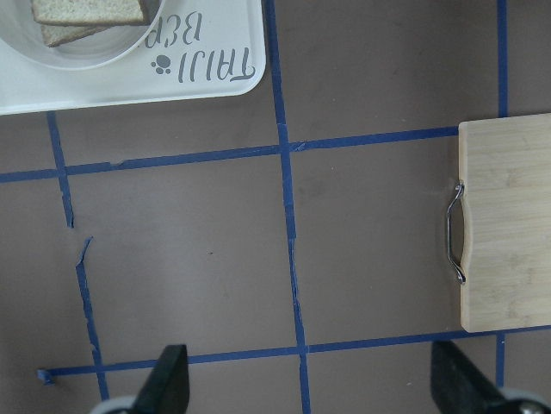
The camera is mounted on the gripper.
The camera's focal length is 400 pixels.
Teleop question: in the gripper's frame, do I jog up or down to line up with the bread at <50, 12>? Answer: Shift up.
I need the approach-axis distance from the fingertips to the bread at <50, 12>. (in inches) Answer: The bread at <50, 12>: 9.4 inches.
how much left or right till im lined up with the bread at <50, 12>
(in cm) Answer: Best guess: 22.7 centimeters to the left.
